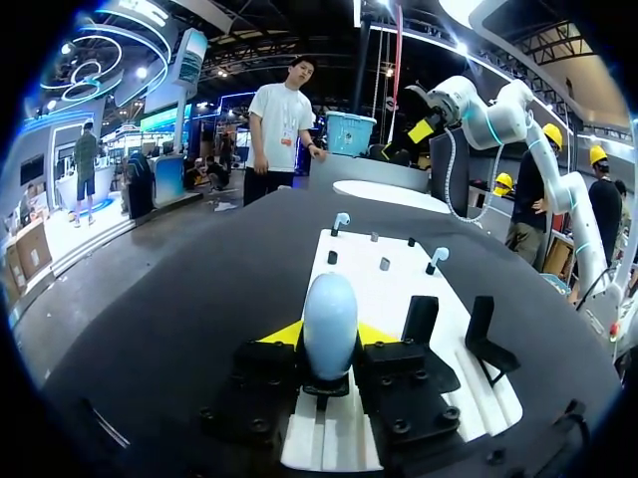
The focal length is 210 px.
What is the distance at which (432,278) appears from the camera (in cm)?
22.3

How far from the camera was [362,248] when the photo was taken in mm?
275

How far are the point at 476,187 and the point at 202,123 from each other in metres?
6.454

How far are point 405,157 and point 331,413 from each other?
1.481 m

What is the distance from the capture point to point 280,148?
1.249m

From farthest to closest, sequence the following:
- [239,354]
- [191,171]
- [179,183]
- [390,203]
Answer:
[191,171], [179,183], [390,203], [239,354]

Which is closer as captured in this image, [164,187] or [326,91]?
[164,187]

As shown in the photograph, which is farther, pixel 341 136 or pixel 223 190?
pixel 223 190

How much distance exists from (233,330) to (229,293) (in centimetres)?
4.5

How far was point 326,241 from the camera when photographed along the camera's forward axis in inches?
11.06

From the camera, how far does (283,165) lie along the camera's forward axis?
1309mm

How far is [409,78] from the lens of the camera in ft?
12.715

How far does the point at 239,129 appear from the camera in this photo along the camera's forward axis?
4818mm

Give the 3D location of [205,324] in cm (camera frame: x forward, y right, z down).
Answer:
(12.4, -8.8, 5.8)

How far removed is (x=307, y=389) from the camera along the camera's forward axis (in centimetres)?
7.2

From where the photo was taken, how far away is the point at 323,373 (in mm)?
76

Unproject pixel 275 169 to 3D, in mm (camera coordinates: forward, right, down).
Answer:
(1292, -348, -487)

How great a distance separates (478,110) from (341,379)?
570mm

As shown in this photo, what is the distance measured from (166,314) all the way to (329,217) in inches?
13.30

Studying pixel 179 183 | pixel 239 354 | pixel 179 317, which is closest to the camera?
pixel 239 354

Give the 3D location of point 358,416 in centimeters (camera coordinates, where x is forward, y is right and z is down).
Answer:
(7.7, 1.5, 8.6)

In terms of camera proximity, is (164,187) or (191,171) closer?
(164,187)

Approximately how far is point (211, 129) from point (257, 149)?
5158 mm
